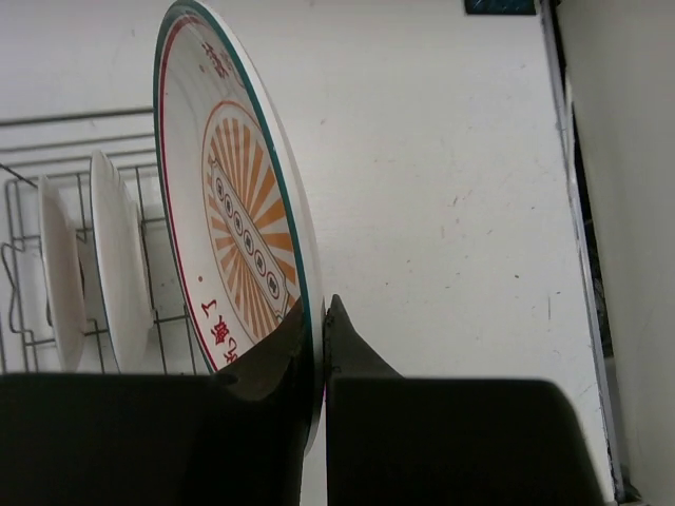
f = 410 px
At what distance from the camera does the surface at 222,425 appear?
~0.038 meters

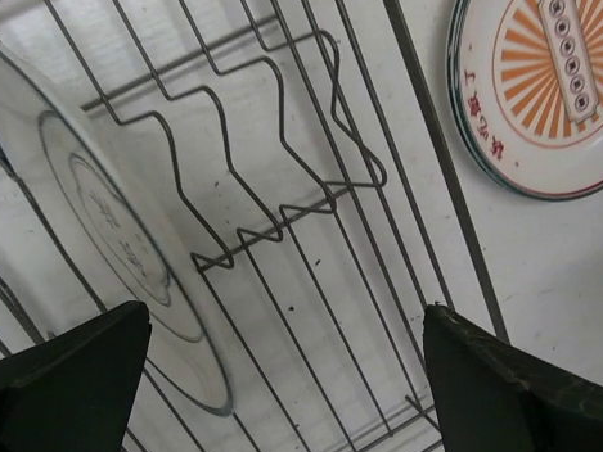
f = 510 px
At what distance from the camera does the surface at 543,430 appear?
~0.073 meters

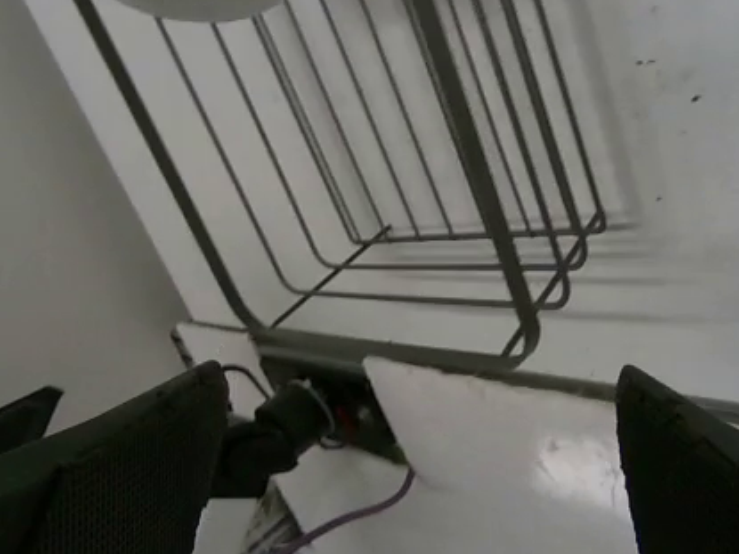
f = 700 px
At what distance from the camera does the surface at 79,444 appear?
~0.100 meters

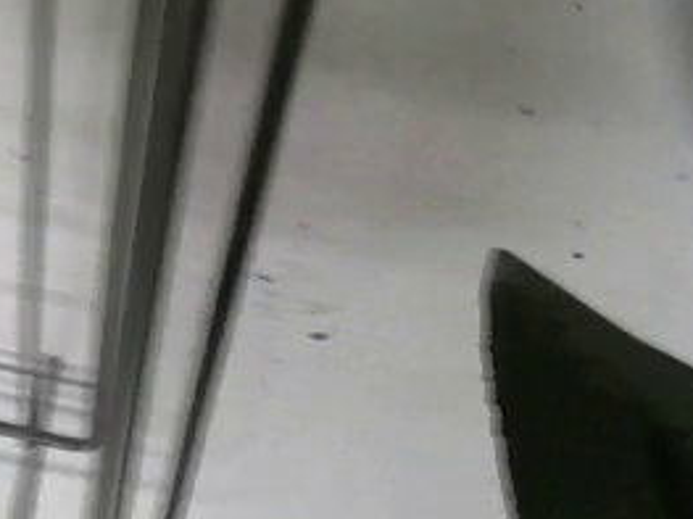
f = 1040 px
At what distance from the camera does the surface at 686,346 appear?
~0.261 meters

